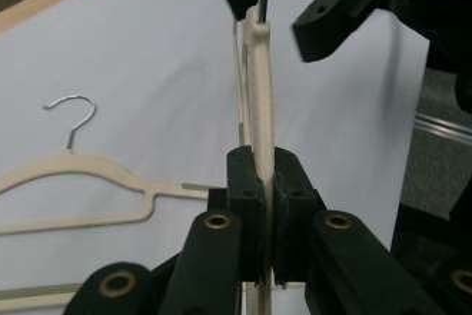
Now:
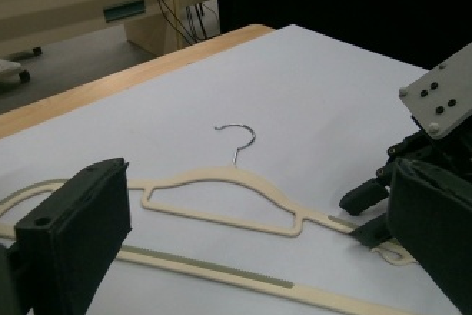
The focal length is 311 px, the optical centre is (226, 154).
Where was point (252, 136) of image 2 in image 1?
[92, 108]
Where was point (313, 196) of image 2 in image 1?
[166, 164]
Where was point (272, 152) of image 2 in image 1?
[116, 122]
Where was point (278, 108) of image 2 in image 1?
[122, 65]
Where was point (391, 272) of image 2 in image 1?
hidden
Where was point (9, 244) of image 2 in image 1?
out of view
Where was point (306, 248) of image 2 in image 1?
[159, 229]
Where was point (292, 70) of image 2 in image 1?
[139, 15]
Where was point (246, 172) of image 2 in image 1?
[84, 155]
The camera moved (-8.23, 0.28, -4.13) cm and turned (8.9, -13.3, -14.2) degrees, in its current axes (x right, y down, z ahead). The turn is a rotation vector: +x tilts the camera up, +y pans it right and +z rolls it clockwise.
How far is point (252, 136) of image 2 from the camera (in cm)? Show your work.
Same point in image 1: (92, 108)
Lens distortion: small
With the camera's turn undone = (92, 108) rotated by (-8.9, 13.3, 14.2) degrees = (180, 137)
Parallax in x = 180 - 252 = -72 px
Pixels from centre = 180 - 226 = -46 px
Depth = (focal length × move right - pixels from centre × move ahead) / parallax = (311 × (-8.23) - (-46) × (-4.13)) / (-72) = (-2559.53 - 189.98) / (-72) = -2749.51 / (-72) = 38.2 cm
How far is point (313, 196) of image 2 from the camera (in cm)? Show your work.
Same point in image 1: (166, 164)
Lens distortion: small
With the camera's turn undone = (166, 164) rotated by (-8.9, 13.3, 14.2) degrees = (231, 206)
Parallax in x = 231 - 313 = -82 px
Pixels from centre = 231 - 226 = 5 px
Depth = (focal length × move right - pixels from centre × move ahead) / parallax = (311 × (-8.23) - 5 × (-4.13)) / (-82) = (-2559.53 - (-20.65)) / (-82) = -2538.88 / (-82) = 31.0 cm
